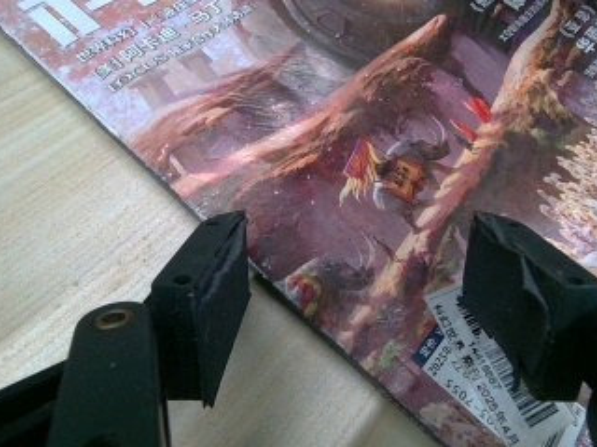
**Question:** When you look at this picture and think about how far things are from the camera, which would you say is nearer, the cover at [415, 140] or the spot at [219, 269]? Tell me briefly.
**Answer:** Should be the spot at [219, 269].

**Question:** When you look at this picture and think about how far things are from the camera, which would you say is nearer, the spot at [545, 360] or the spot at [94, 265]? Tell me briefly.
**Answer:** Should be the spot at [545, 360].

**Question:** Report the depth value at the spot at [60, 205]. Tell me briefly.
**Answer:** The depth is 12.1cm.

